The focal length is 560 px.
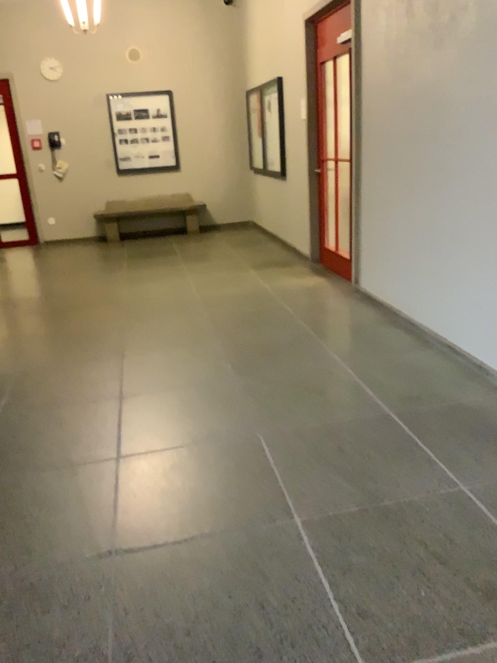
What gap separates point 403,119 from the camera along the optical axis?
3744mm

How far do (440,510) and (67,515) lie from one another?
147 centimetres

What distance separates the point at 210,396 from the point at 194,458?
0.63 meters

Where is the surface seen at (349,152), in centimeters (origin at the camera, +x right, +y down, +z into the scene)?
(87, -145, 472)

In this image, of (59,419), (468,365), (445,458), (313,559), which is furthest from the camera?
(468,365)

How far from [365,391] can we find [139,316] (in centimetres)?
228

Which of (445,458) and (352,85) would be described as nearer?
(445,458)

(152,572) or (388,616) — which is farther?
(152,572)

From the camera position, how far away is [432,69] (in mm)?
3338

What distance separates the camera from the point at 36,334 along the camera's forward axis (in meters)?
4.43

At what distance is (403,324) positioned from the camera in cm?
407

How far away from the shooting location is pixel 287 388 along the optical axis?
126 inches

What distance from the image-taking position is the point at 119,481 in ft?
8.01

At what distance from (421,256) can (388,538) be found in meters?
2.25

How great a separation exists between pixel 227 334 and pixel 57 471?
184cm

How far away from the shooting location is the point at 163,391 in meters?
3.28

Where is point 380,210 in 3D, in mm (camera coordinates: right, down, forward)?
(1034, -888, 4320)

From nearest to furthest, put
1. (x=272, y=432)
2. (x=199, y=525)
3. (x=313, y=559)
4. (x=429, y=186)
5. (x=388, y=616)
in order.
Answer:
(x=388, y=616)
(x=313, y=559)
(x=199, y=525)
(x=272, y=432)
(x=429, y=186)

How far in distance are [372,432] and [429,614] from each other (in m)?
1.07

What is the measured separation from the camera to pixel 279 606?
174cm

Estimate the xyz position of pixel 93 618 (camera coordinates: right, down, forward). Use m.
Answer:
(-0.48, 0.92, 1.74)

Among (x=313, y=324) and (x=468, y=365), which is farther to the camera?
(x=313, y=324)

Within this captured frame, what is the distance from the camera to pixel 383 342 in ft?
12.5
